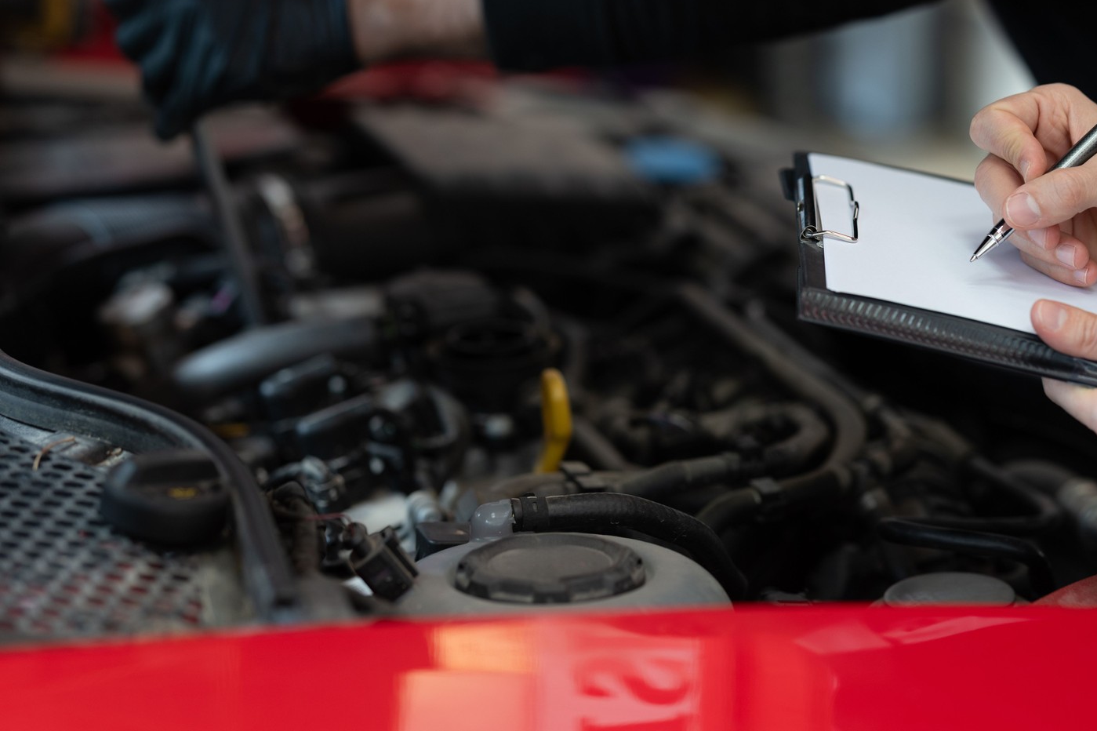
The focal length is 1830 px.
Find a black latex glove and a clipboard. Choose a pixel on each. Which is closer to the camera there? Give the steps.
Black latex glove: pixel (234, 23), depth ≈ 119.5 cm
Clipboard: pixel (988, 302), depth ≈ 90.6 cm
Compare the depths: 90.6 < 119.5
Answer: clipboard
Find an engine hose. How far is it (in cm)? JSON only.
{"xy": [630, 523], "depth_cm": 91.5}
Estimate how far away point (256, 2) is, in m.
1.199
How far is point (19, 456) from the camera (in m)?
0.862
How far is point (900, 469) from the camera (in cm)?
114.9
